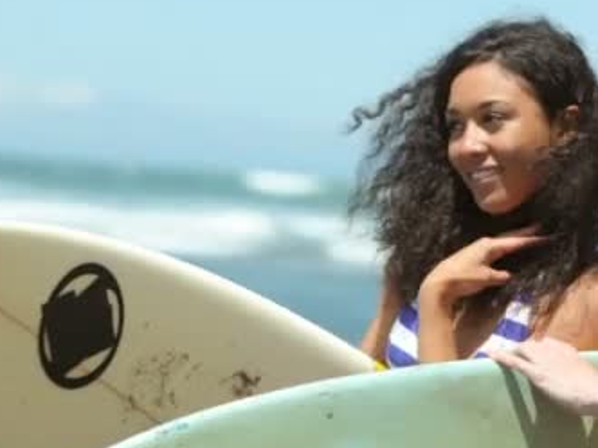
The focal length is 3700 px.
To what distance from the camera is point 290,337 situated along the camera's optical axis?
7.37m

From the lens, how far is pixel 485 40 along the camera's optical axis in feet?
22.7

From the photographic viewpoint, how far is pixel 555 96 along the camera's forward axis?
6.79 metres

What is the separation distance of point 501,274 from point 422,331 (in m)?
0.18

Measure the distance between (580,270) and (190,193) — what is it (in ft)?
147

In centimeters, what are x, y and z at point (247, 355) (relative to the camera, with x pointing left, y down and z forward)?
(10, 27, 757)

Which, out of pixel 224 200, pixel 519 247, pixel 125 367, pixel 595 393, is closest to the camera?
pixel 595 393

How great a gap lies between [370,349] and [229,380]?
1.19 ft

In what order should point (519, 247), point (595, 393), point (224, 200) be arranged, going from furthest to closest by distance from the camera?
point (224, 200)
point (519, 247)
point (595, 393)

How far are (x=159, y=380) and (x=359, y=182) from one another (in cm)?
60

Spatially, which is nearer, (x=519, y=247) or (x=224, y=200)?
(x=519, y=247)

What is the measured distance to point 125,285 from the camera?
26.2ft

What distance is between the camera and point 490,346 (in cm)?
649

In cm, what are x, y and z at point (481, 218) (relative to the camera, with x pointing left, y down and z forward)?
(-35, -1, 714)

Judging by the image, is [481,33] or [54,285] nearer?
[481,33]

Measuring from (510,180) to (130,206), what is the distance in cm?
4015

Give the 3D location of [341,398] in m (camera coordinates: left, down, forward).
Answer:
(-0.06, 0.27, 5.64)

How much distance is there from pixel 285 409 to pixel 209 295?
217 cm

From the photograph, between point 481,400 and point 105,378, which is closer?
point 481,400

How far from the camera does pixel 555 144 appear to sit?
6734 mm

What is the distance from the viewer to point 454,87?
22.7 feet

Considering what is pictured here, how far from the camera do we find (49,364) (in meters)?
8.21

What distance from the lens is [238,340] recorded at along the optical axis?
7610mm
